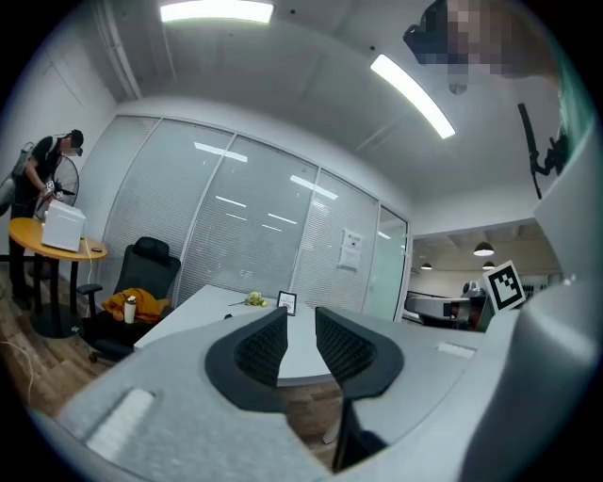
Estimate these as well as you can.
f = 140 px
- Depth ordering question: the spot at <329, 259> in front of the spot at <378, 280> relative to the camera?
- yes
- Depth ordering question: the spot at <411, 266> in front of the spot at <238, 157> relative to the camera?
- no
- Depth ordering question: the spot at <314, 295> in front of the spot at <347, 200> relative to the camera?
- yes
